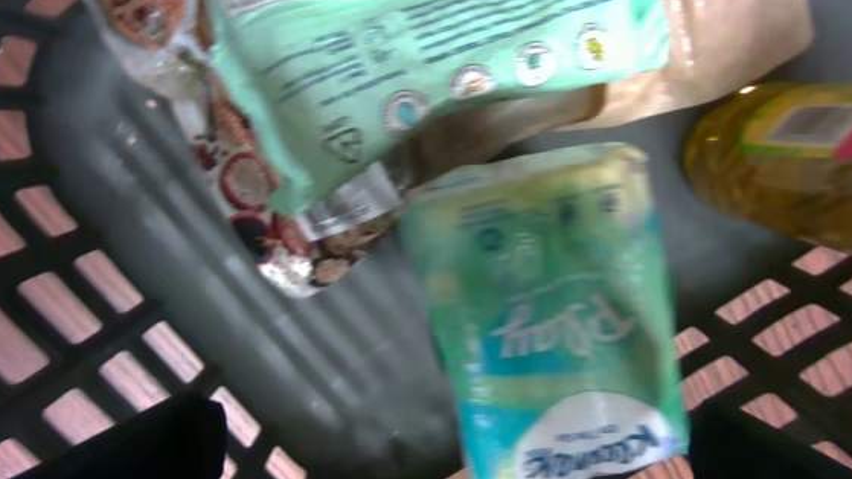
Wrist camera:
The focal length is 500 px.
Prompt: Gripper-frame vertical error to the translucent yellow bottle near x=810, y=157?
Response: Up 3.2 centimeters.

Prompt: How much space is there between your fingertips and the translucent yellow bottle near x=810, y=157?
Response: 13.1 centimeters.

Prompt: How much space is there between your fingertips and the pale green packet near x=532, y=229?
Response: 4.1 centimeters.

